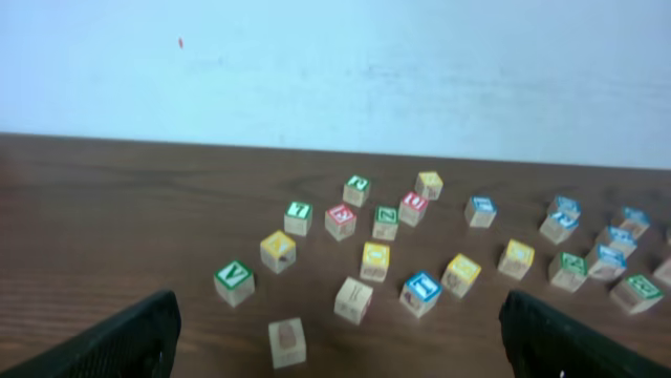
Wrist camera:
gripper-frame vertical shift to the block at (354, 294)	0.180 meters down
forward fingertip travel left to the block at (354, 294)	0.197 meters
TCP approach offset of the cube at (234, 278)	0.206 meters
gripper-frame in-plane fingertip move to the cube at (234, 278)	0.107 meters left / 0.167 meters down
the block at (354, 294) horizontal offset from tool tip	0.018 meters right
